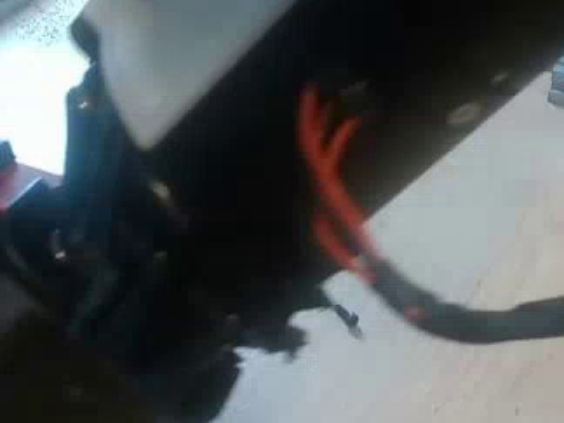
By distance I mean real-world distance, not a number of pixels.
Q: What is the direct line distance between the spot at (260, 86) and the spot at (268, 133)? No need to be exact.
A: approximately 1 cm
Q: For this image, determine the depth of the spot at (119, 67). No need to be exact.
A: approximately 21 cm
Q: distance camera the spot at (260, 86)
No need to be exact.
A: approximately 20 cm
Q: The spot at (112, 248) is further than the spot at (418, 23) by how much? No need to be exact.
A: approximately 4 cm
